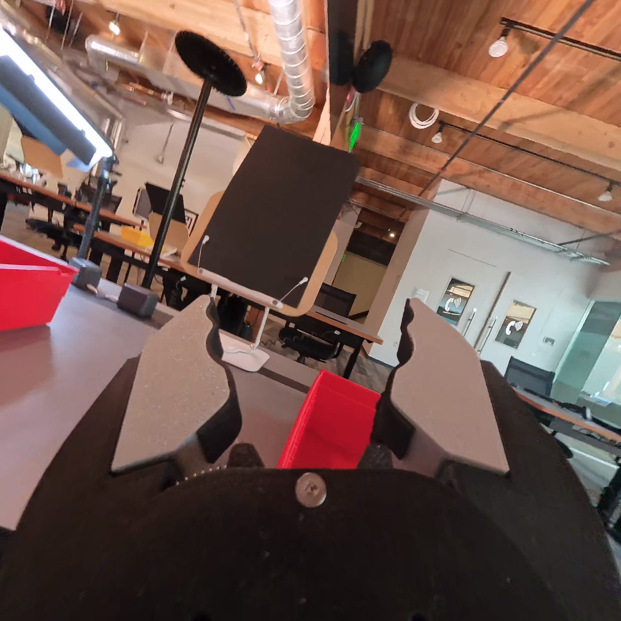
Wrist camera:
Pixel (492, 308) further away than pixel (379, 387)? yes
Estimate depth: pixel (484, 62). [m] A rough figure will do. 2.5
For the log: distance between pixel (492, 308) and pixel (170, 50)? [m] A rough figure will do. 6.0
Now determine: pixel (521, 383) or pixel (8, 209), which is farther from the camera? pixel (8, 209)
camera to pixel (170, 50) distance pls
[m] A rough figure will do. 3.1
